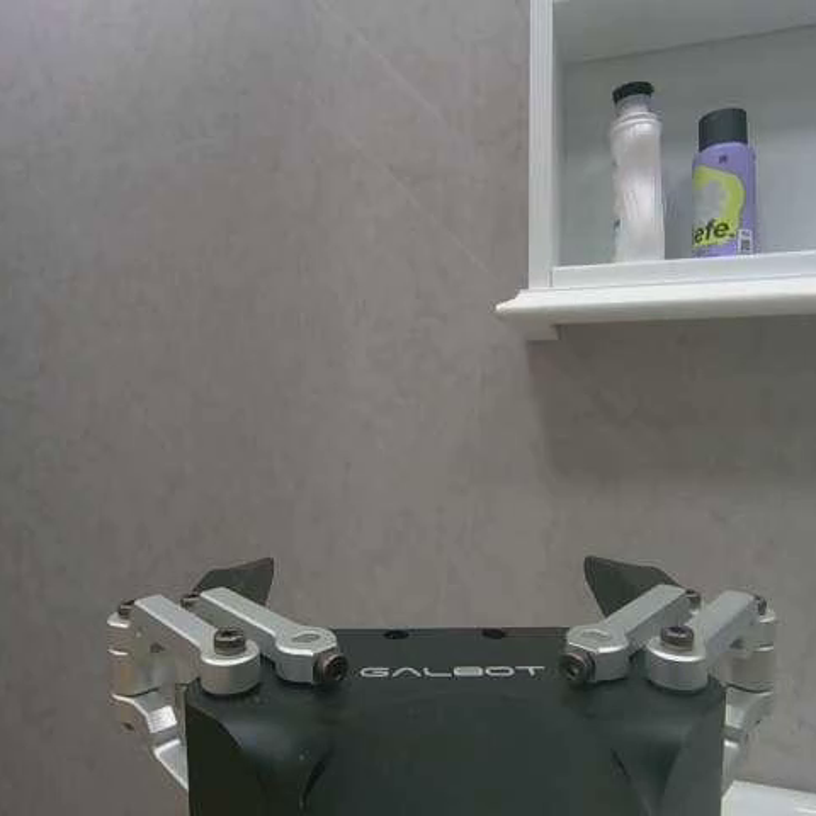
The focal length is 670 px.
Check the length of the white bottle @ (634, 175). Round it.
Roughly 14 centimetres at its longest.
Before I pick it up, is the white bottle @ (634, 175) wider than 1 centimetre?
yes
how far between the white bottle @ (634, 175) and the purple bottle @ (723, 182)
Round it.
About 6 centimetres apart.
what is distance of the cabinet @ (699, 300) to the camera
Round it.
Roughly 45 centimetres.
